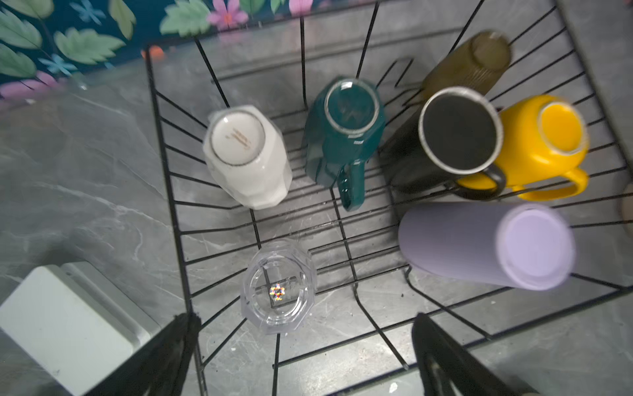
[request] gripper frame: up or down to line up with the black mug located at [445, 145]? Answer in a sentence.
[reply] To aim directly at the black mug located at [445, 145], the end effector must shift, in its own frame, up.
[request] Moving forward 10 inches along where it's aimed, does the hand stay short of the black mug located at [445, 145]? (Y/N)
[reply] N.
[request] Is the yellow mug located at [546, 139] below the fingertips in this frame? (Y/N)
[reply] N.
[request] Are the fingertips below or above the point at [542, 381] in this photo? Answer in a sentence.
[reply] In the photo, the fingertips are above the point at [542, 381].
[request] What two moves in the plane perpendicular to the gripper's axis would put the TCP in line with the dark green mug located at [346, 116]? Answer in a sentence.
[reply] To line the gripper up with the dark green mug located at [346, 116] in its own frame, it should move 1.5 inches to the right and 2.5 inches up.
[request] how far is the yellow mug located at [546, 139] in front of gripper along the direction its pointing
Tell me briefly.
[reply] 5.7 inches or so.
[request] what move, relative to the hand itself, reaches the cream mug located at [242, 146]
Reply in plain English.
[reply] To get to the cream mug located at [242, 146]: 1.9 inches to the left, 1.7 inches up and 4.9 inches forward.
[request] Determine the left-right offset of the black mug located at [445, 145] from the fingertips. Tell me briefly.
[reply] 5.3 inches to the right.
